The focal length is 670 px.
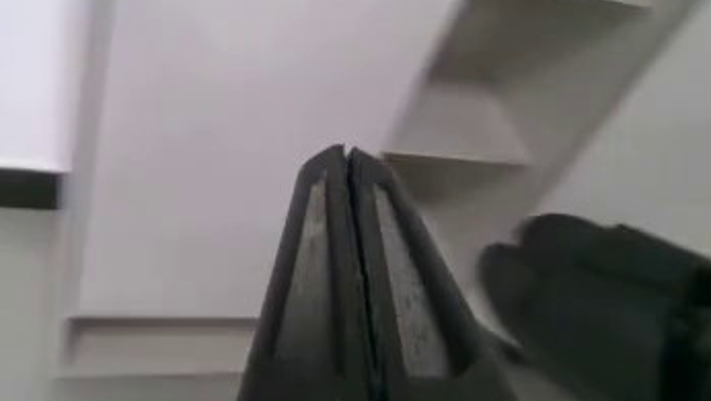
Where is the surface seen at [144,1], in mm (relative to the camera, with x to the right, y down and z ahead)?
(-126, -119, 385)

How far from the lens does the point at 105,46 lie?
0.396 m

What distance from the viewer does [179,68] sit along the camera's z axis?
0.427 meters

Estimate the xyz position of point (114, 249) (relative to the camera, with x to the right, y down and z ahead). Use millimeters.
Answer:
(-195, 40, 518)

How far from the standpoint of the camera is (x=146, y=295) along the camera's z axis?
0.571m

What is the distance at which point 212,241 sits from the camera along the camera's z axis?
1.820 ft

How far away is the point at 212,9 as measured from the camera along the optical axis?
1.339 feet

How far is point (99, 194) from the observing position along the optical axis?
18.65 inches

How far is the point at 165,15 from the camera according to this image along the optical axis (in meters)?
0.398

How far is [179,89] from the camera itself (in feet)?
1.438

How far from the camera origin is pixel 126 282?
0.551 m
